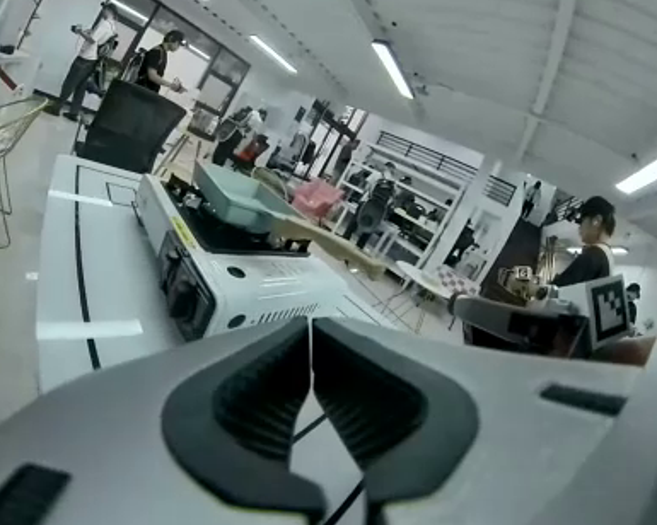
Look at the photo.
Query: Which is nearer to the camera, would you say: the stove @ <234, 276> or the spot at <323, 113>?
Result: stove @ <234, 276>
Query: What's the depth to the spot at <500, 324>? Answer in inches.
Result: 9.3
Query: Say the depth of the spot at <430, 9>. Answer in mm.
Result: 1622
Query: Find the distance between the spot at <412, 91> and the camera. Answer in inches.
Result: 114.7
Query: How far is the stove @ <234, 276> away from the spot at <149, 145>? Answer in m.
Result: 1.581
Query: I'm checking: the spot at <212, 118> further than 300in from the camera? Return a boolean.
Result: False
